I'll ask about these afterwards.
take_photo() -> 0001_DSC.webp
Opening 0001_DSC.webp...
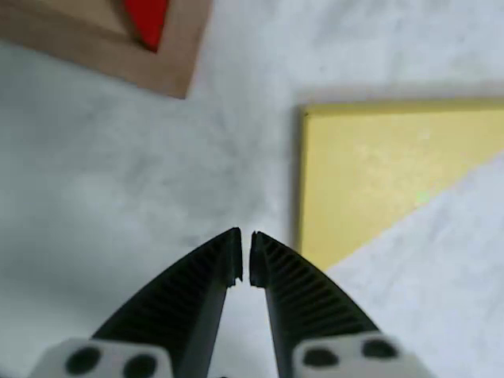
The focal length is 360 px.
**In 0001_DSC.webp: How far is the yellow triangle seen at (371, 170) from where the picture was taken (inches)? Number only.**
4.5

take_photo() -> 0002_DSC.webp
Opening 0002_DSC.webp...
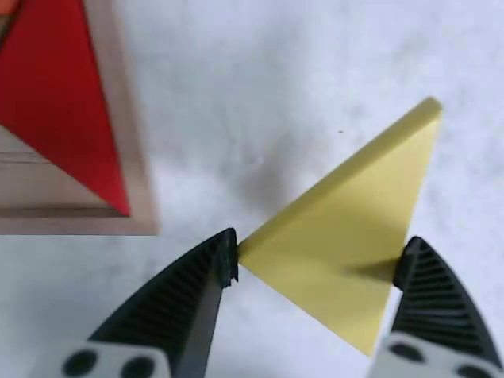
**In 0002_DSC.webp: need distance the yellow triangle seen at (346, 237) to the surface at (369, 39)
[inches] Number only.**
2.7

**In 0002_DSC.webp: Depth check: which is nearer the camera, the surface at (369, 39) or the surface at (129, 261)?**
surface at (369, 39)

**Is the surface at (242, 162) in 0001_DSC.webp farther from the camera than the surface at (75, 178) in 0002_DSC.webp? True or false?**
false

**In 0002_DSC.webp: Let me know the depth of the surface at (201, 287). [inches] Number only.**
3.9

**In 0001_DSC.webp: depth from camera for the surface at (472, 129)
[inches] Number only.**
4.2

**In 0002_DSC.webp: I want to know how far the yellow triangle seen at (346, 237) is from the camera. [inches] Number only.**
4.6

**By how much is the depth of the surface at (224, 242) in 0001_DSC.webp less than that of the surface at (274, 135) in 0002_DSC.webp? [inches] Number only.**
0.9

